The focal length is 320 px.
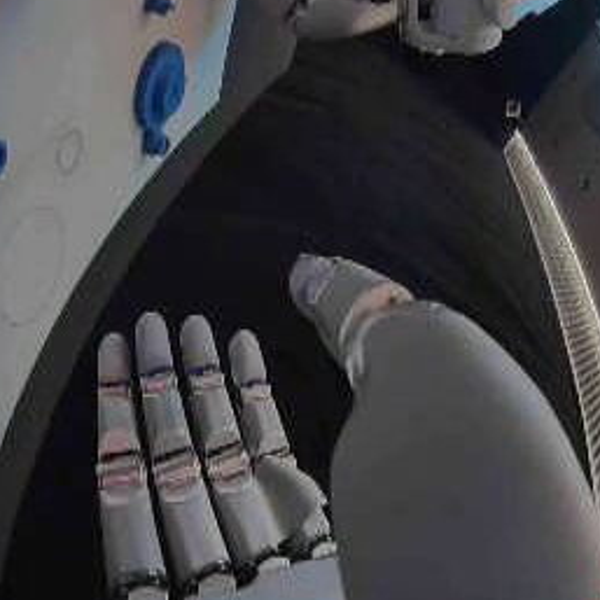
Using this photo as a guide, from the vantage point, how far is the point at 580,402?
1.09m

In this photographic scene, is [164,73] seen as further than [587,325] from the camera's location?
No

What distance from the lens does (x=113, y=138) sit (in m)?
0.21

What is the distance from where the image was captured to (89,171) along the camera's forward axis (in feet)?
0.66

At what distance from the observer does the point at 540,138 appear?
222.8cm

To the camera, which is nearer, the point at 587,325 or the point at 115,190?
the point at 115,190

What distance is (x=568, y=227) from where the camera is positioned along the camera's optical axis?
1624mm

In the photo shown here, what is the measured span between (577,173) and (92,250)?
2.68 metres

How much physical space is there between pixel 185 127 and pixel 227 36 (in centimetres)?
9.8

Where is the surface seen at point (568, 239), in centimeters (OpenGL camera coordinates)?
(169.9, 39.9, -157.8)

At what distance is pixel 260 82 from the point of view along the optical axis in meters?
0.57

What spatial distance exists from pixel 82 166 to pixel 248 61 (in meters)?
0.35

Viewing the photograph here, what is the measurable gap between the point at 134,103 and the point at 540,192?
105.69 inches

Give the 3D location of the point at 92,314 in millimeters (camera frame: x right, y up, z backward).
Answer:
(-204, -3, -278)

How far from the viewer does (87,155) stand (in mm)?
190

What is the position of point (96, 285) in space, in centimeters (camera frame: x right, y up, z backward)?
(-19.4, 1.8, -27.4)

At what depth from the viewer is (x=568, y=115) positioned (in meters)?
1.93

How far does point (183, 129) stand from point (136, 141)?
98mm

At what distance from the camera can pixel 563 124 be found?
1966 millimetres

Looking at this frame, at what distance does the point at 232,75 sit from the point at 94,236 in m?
0.29
